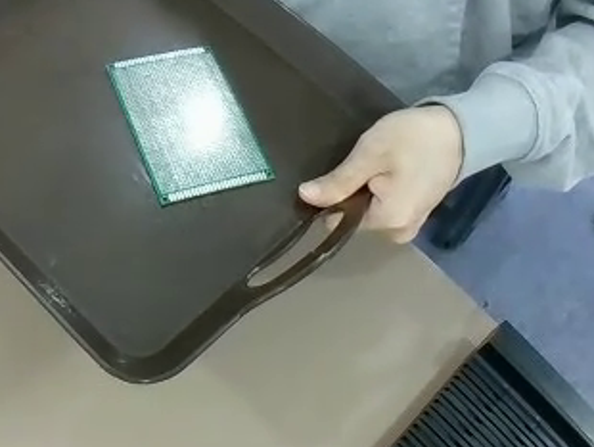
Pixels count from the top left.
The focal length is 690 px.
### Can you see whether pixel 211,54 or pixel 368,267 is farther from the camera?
pixel 368,267

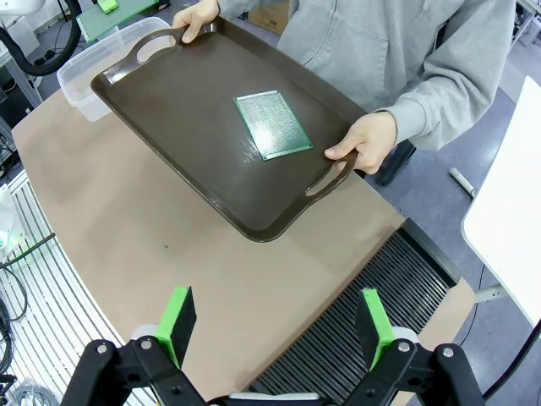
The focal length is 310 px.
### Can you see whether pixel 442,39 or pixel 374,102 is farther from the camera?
pixel 374,102

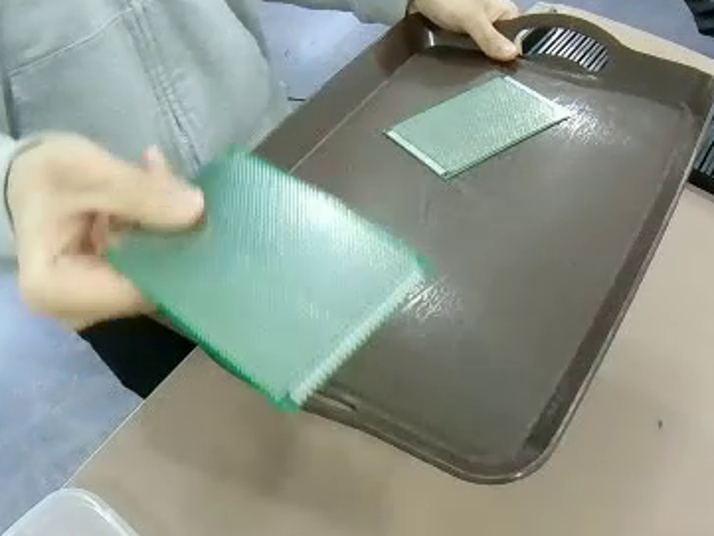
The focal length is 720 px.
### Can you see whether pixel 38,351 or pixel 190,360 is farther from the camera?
pixel 38,351

